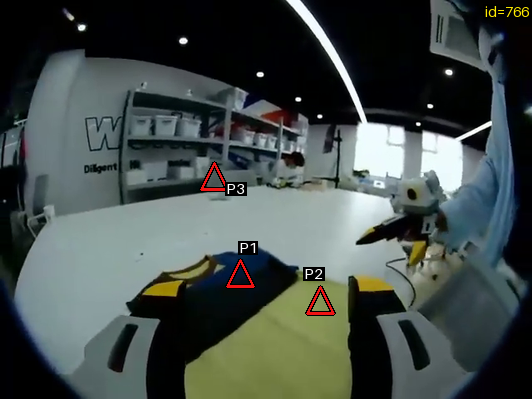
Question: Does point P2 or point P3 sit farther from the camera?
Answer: Point P3, it's more distant.

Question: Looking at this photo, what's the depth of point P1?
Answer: That's 13.7 inches.

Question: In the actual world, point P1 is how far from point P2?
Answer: I'd say 6.8 inches.

